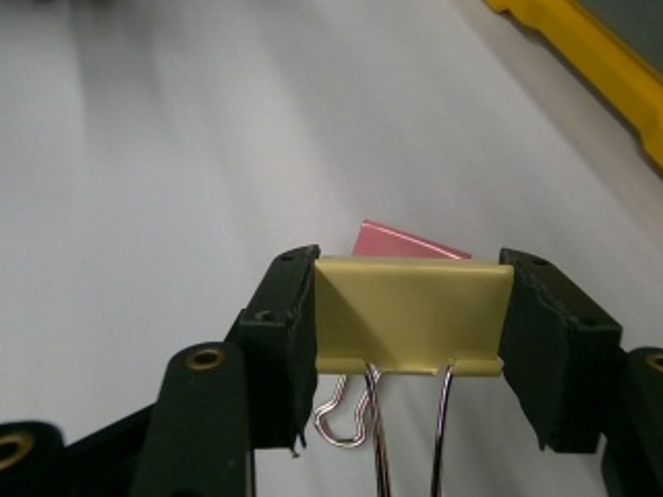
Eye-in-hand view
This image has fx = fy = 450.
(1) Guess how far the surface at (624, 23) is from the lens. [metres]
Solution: 0.177 metres or so.
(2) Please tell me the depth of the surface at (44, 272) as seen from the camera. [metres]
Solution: That's 0.206 metres.
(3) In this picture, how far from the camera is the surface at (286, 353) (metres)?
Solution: Estimated at 0.066 metres.
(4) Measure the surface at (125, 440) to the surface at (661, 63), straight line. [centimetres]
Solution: They're about 21.4 centimetres apart.
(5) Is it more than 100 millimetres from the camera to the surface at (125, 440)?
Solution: No.
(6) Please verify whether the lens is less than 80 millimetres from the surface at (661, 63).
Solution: No.
